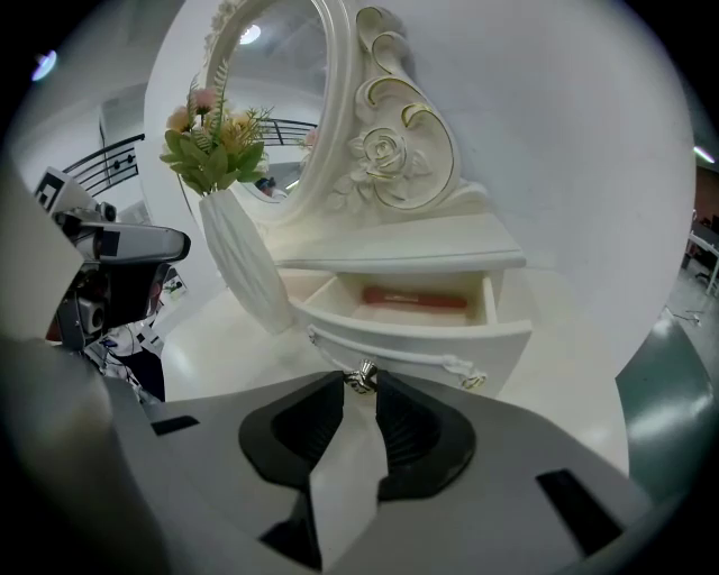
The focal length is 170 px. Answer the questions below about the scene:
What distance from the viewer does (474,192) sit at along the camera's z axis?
16.7 cm

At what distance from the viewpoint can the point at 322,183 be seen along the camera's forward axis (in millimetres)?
251

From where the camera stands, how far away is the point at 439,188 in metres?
0.182

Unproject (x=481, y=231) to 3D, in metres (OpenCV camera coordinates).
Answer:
(0.108, -0.051, 0.131)

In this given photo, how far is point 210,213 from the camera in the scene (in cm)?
15.1

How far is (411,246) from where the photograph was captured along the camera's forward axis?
0.139m

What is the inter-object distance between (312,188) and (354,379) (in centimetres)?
29.0

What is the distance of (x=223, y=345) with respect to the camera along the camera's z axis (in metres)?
0.253

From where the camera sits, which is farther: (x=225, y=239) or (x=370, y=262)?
(x=225, y=239)

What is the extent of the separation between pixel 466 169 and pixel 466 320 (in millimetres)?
196

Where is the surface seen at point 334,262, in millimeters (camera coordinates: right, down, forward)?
(-27, -26, 165)

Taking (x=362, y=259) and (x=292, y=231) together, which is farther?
(x=292, y=231)

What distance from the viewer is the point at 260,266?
198 mm

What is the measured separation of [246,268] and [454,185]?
274mm

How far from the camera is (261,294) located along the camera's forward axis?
207 millimetres

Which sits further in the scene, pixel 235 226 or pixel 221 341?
pixel 221 341

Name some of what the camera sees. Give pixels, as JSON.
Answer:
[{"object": "drawer", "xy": [416, 338]}]

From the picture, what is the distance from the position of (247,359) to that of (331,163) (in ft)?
1.042
